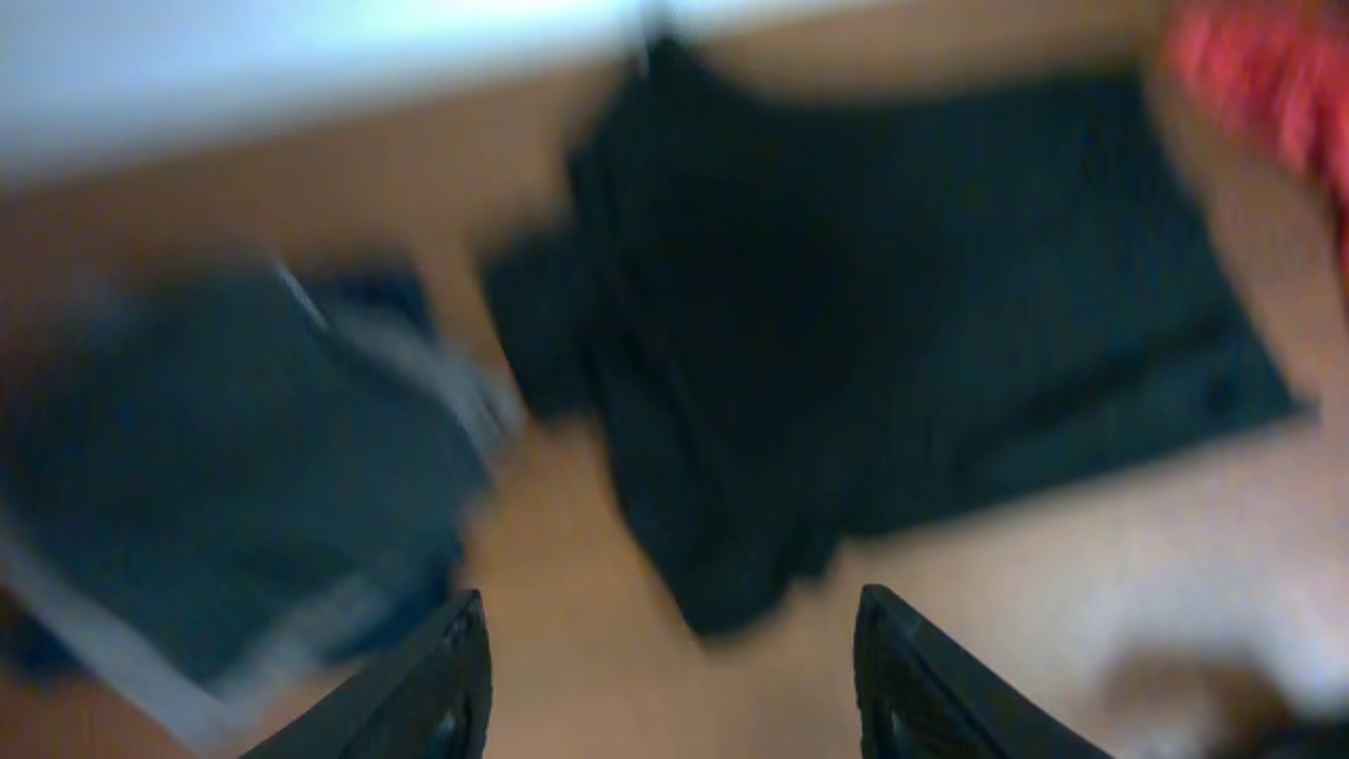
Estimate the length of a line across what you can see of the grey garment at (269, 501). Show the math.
Physical size ≈ 25.5 cm
Edges: (99, 336), (382, 610)
Apparent size = sqrt((382 - 99)^2 + (610 - 336)^2) = 394 px
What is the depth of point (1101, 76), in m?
0.65
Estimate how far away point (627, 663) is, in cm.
48.0
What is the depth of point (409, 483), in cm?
42.2
